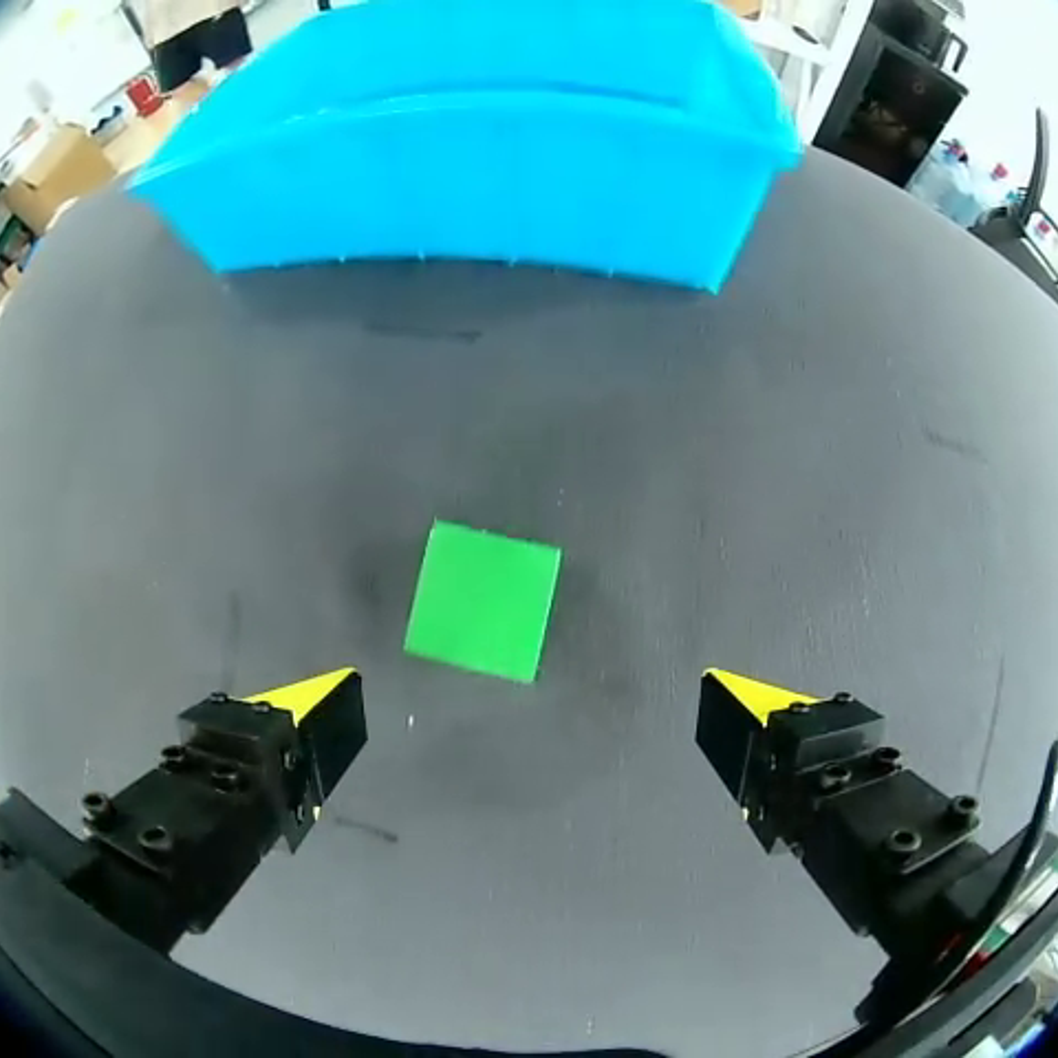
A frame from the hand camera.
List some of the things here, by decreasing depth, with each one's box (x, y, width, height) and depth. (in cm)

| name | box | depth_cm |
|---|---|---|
| blue plastic bin | [137, 93, 661, 198] | 10.6 |
| green square block | [406, 520, 156, 163] | 9.6 |

